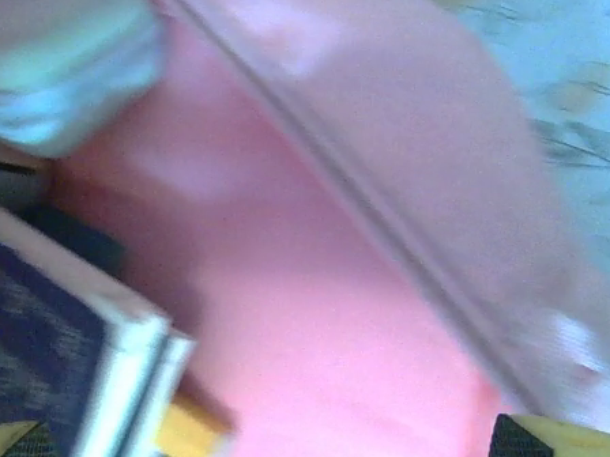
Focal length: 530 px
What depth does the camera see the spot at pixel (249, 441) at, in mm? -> approximately 184 mm
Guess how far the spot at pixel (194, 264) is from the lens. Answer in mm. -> approximately 210 mm
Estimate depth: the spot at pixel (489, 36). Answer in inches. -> approximately 8 in
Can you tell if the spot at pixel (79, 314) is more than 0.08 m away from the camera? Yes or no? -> yes
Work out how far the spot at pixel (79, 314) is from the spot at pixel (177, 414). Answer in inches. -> approximately 2 in
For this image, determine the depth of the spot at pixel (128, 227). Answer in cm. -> approximately 23 cm
